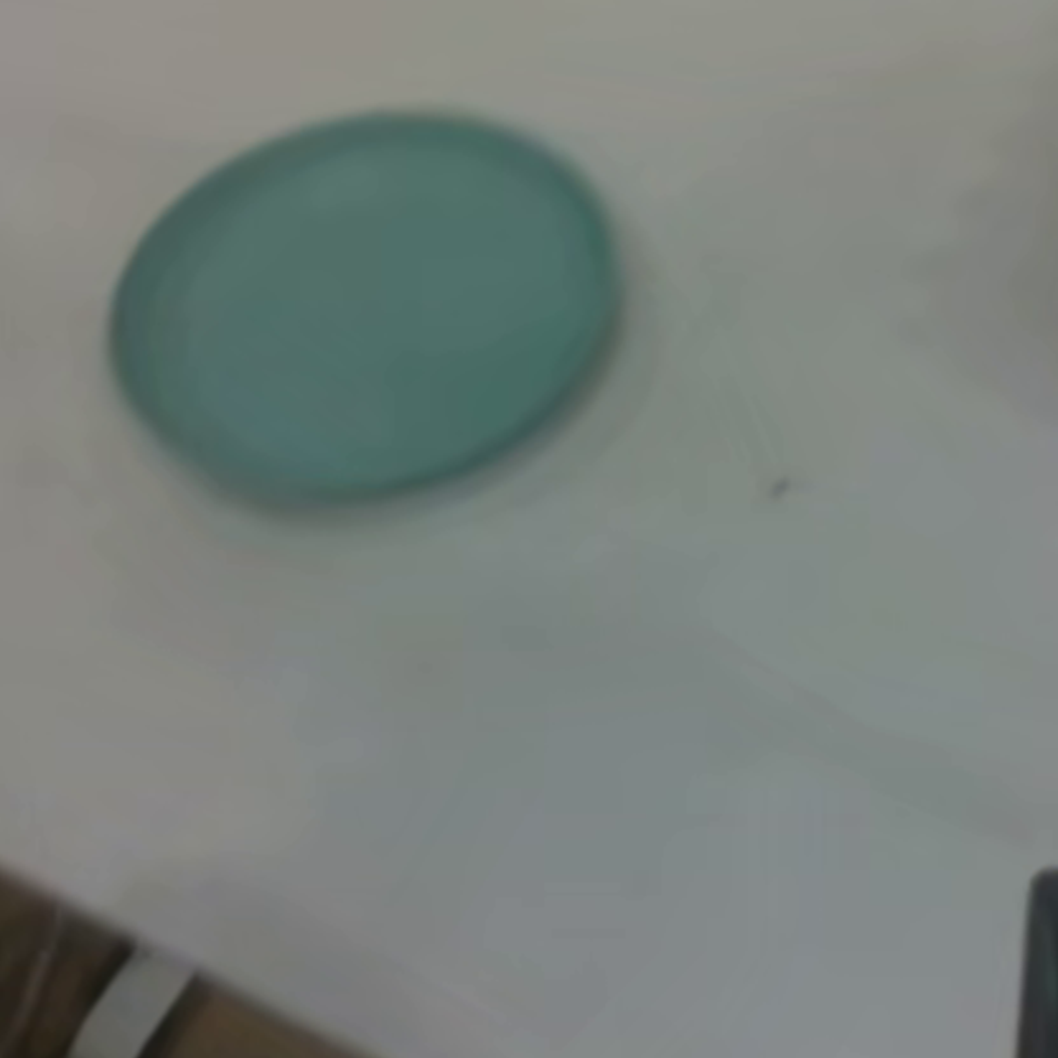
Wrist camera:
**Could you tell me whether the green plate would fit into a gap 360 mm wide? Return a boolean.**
true

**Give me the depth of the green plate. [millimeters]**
639 mm

